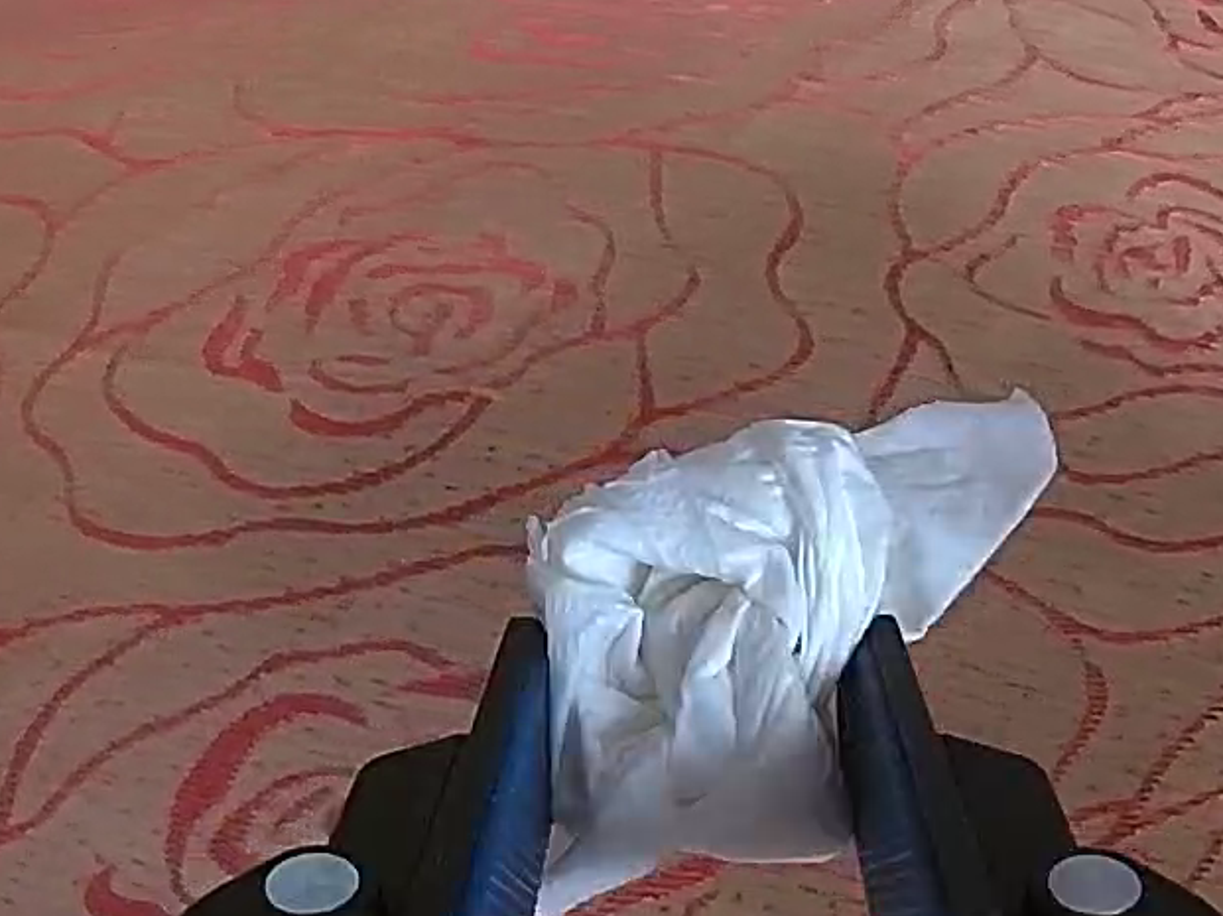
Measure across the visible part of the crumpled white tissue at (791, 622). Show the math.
Actual size ≈ 4.3 cm
Edges: (769, 423), (818, 859)
Size in pixels = √((818 − 769)² + (859 − 423)²) = 439 px
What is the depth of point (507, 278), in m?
0.217
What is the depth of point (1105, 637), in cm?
17.1
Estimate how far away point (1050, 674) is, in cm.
16.7
